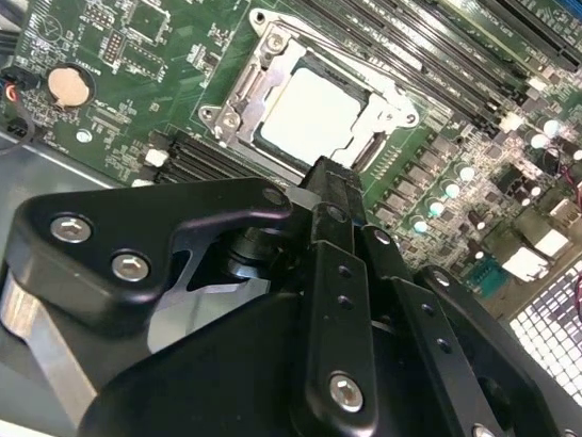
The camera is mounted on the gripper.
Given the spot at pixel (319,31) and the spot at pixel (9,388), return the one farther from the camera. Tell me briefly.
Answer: The spot at pixel (319,31) is farther.
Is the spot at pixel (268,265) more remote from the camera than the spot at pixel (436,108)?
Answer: no
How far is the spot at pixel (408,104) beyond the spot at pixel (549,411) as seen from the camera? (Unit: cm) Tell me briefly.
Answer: That's about 13.8 centimetres.
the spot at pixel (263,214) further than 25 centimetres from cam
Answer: no
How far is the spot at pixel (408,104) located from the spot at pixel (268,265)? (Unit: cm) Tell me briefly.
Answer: I'd say 14.8 centimetres.
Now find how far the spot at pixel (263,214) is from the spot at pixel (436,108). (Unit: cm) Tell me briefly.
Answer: Roughly 15.8 centimetres in a straight line.
